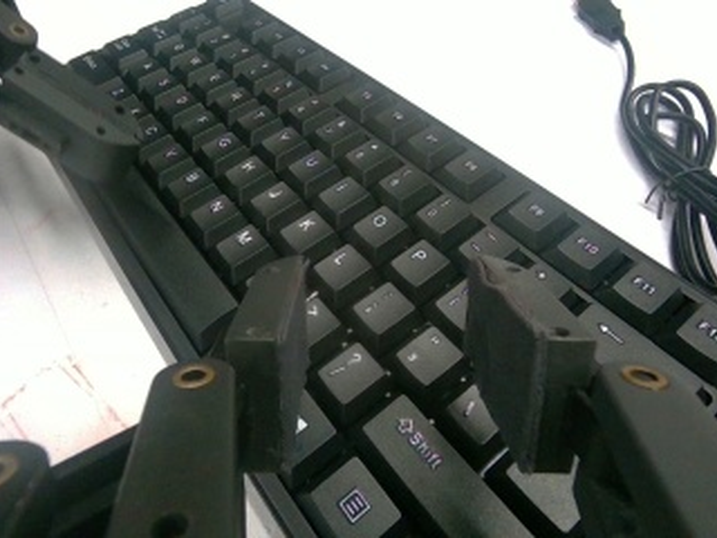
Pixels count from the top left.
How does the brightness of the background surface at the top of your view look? It is very bright, looking almost pure white.
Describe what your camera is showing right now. A black computer keyboard lies on a white surface beneath dark gripper fingers, with a coiled black cable at the upper right.
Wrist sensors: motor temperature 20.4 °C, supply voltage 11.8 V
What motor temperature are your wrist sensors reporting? My motor temperature is reported as 20.4 °C.
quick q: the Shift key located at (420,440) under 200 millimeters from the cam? yes
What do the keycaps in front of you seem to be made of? Hard plastic
